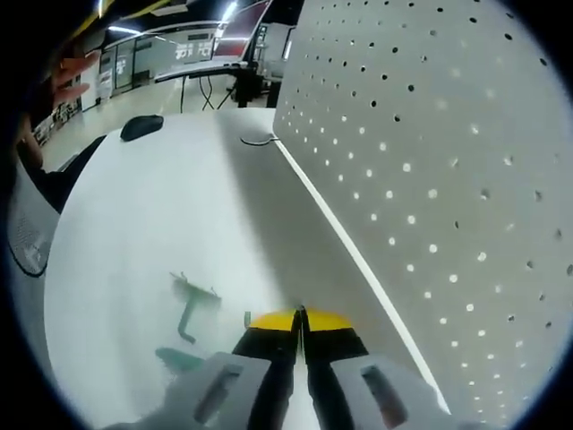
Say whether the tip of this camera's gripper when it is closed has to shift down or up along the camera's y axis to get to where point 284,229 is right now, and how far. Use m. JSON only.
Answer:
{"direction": "up", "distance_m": 0.046}

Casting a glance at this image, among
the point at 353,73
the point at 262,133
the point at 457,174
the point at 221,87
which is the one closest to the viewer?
the point at 457,174

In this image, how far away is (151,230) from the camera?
0.467ft

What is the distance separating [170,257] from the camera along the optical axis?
0.133 metres

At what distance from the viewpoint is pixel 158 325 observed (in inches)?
3.70

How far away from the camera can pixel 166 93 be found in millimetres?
2545

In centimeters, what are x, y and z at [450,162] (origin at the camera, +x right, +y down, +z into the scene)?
(8.9, -3.3, 8.1)

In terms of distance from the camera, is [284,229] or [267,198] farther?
[267,198]

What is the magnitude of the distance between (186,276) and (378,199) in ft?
0.538

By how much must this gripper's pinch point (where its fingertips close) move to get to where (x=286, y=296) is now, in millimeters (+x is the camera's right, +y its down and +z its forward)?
(-20, 4, 11)

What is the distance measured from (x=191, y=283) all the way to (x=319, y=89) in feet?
0.732

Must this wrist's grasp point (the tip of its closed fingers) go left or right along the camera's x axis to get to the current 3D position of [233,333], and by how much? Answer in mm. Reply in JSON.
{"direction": "left", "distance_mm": 57}

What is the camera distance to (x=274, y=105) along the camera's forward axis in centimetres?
217.2

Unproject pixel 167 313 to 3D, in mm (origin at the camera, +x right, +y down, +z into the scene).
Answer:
(-96, 70, 103)

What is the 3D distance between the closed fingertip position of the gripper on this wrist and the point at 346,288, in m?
0.040

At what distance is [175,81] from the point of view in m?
2.862

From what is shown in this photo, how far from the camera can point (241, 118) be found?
1.143 feet

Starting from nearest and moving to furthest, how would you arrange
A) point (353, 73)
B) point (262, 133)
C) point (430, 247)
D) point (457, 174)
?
1. point (457, 174)
2. point (430, 247)
3. point (353, 73)
4. point (262, 133)

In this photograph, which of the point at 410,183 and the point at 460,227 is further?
the point at 410,183

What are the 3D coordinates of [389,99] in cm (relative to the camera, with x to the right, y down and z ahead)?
(6.6, -8.7, 10.5)

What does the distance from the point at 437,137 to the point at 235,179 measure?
0.675 feet

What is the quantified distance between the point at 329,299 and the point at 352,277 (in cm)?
3.3

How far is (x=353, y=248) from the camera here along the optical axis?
17.8 centimetres

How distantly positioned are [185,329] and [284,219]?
0.136 meters

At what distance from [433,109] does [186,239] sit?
21.3 cm

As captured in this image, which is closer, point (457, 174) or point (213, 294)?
point (457, 174)

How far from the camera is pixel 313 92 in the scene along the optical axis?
0.179m
